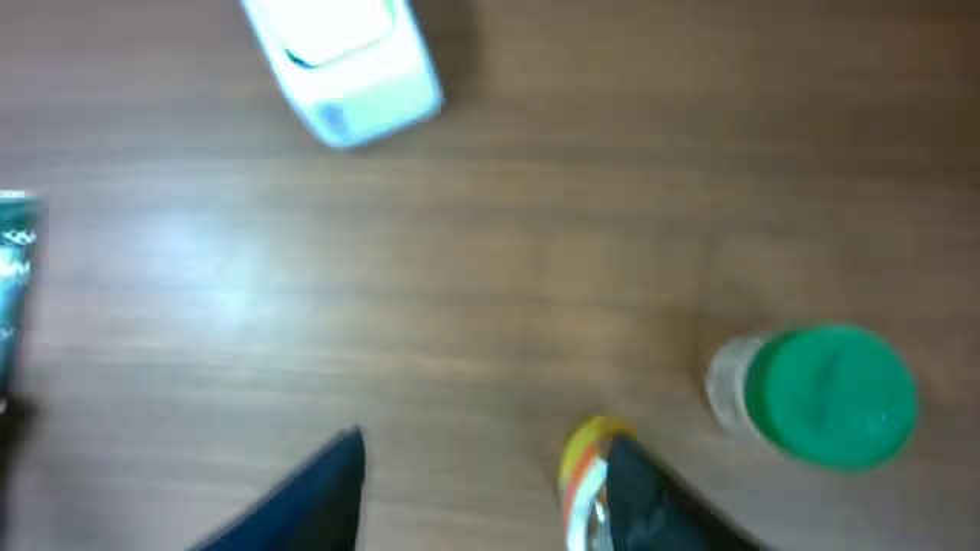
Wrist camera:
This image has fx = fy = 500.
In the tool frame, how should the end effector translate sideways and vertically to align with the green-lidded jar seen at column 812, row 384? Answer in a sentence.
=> The sideways and vertical offset from the gripper's axis to the green-lidded jar seen at column 812, row 384 is 14.9 cm to the right and 6.8 cm down.
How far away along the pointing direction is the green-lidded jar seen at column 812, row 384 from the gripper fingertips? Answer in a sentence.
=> The remaining forward travel before the fingers are even with the green-lidded jar seen at column 812, row 384 is 11.3 cm.
